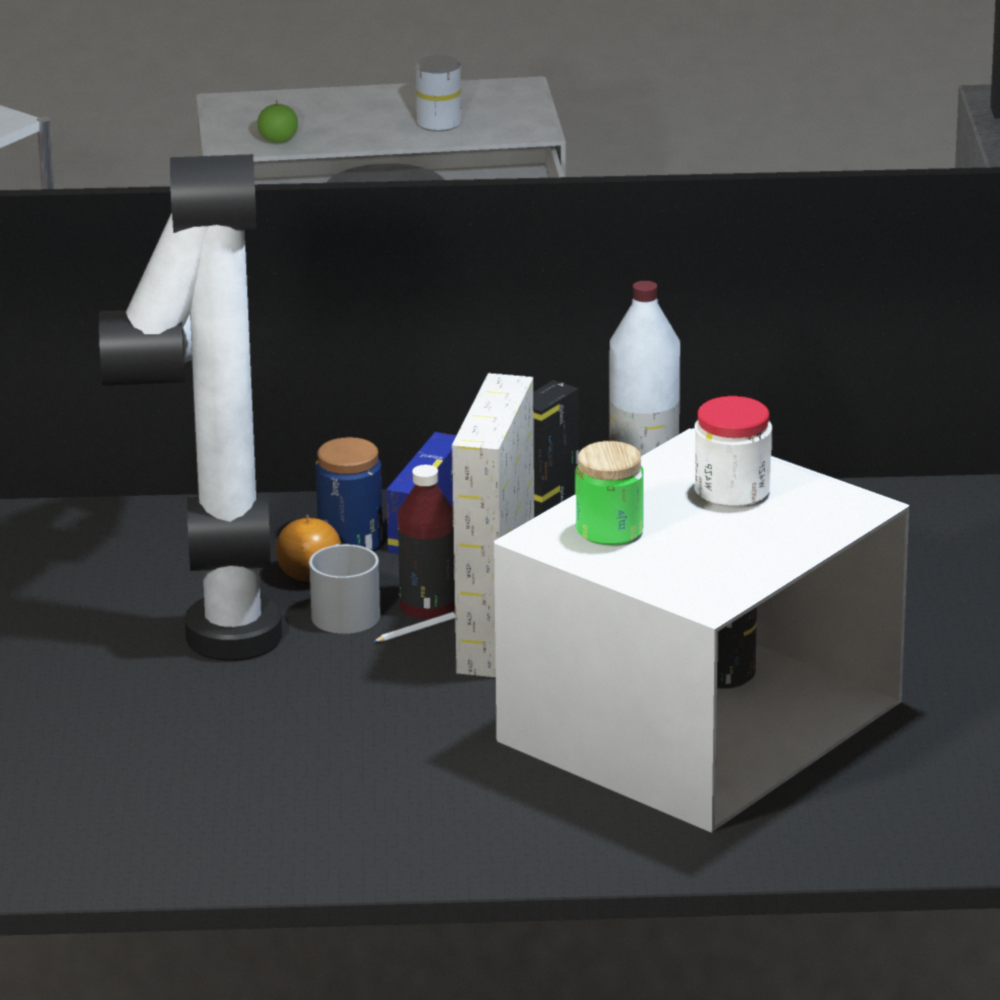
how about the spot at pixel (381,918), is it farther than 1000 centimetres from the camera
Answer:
no
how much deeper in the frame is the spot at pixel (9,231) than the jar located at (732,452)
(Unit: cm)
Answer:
82 centimetres
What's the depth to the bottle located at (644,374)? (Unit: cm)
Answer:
514 centimetres
